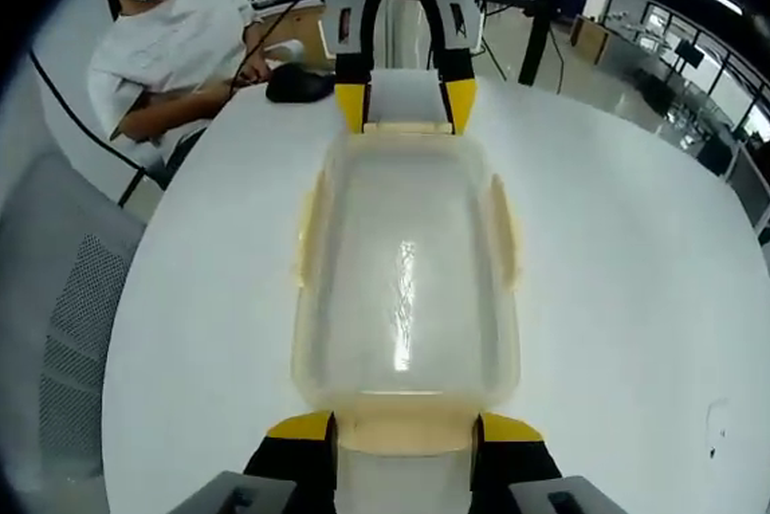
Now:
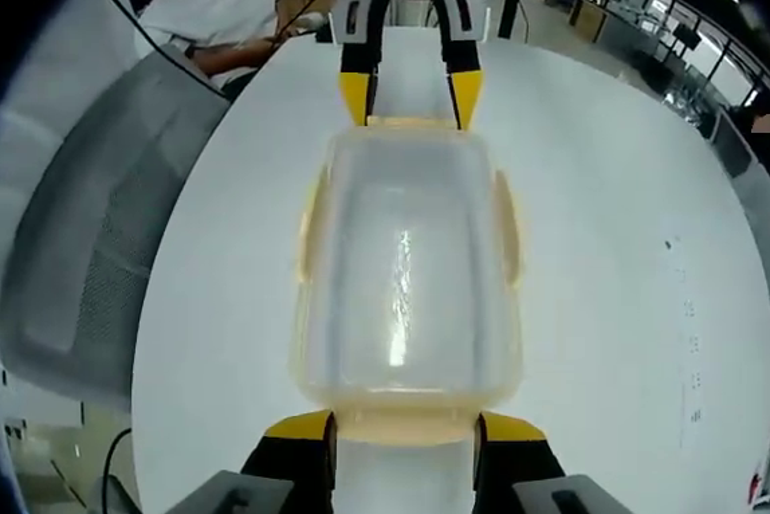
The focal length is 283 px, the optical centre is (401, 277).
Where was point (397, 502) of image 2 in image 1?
out of view
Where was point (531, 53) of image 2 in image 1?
[578, 116]
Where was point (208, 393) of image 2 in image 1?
out of view
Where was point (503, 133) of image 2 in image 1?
[563, 357]
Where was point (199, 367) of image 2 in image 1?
out of view
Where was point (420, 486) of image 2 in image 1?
out of view
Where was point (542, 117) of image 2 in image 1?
[617, 285]
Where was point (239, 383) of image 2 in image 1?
out of view
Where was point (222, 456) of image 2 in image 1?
out of view
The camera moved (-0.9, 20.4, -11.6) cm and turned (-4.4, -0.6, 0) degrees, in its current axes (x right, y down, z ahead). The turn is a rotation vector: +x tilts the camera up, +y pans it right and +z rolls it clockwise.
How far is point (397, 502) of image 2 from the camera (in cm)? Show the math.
Match in image 1: out of view, so can't triangulate
Depth by eye ≈ 15.1 cm
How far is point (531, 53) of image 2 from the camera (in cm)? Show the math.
Match in image 1: (578, 116)
Lens distortion: too large to triangulate
Depth by eye ≈ 39.1 cm
